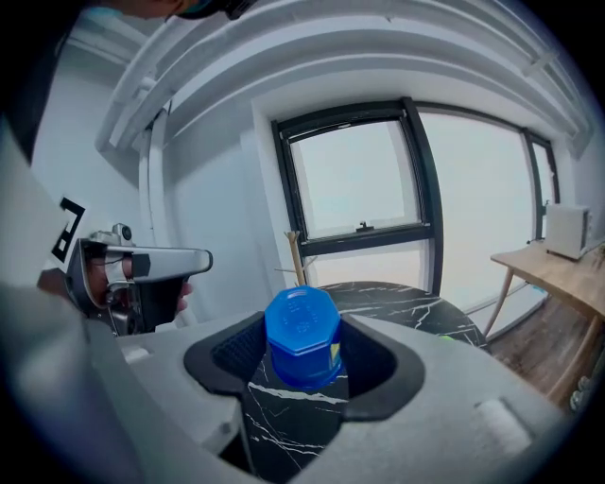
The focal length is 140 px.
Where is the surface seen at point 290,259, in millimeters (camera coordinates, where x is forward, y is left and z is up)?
(818, 73, -99)

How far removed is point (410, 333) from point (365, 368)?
0.112 ft

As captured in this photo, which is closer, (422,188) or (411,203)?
(422,188)

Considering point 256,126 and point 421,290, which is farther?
point 256,126

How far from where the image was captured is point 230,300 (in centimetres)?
82.1

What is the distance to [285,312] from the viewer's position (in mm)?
96

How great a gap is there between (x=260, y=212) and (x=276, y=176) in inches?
11.11

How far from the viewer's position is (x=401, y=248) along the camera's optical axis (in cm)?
85.1

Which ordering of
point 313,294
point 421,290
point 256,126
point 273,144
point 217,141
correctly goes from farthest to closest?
point 273,144
point 217,141
point 256,126
point 421,290
point 313,294

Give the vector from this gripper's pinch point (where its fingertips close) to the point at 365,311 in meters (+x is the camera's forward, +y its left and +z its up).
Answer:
(0.369, -0.237, -0.203)

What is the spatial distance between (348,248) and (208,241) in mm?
873

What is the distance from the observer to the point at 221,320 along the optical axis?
3.11 inches

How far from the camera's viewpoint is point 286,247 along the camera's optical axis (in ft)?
2.600

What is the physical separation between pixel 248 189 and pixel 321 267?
27.38 inches

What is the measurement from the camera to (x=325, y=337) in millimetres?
83

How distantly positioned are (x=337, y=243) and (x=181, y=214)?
1.095 meters

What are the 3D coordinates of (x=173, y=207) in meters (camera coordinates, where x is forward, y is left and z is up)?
(0.819, 0.952, 0.257)

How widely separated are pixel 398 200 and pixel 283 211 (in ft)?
2.478

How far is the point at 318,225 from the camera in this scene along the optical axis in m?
0.983

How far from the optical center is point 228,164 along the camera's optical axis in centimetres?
65.8

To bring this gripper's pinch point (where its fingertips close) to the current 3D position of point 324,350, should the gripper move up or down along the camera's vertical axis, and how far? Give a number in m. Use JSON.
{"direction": "down", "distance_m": 0.018}

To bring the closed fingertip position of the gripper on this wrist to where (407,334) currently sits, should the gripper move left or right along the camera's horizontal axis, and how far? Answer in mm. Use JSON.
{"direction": "right", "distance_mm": 65}

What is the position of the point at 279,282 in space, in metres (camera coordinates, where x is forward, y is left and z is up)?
(0.702, 0.121, -0.201)

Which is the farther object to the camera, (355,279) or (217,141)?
(355,279)

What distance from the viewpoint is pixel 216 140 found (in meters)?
0.649

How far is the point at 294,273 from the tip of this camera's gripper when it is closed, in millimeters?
741

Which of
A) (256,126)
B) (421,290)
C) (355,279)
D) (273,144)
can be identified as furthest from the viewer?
(355,279)
